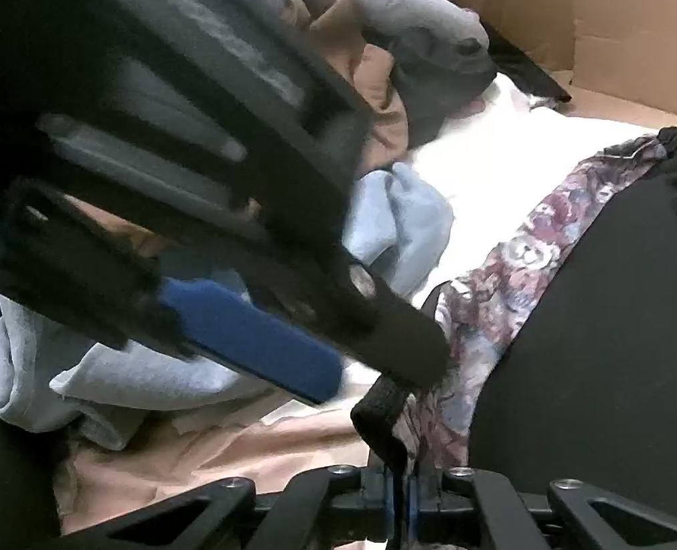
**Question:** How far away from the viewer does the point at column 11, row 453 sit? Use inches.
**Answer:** Close to 9.7 in.

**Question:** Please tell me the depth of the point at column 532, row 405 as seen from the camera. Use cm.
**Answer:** Around 24.4 cm.

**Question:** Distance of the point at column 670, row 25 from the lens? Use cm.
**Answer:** 48.1 cm or so.

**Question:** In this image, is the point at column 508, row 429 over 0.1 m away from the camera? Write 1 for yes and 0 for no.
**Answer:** 1

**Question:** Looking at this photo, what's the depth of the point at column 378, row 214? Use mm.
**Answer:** Close to 354 mm.

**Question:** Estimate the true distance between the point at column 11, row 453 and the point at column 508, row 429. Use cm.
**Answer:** About 30.0 cm.

